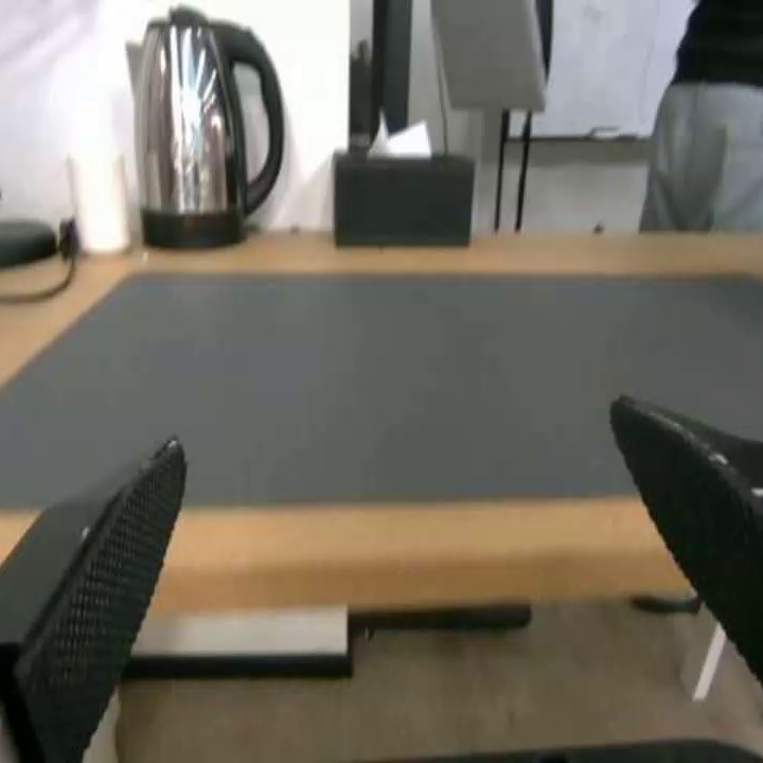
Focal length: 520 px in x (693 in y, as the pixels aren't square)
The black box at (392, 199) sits 72.9 cm from the camera.
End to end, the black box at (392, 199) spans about 19.8 cm.
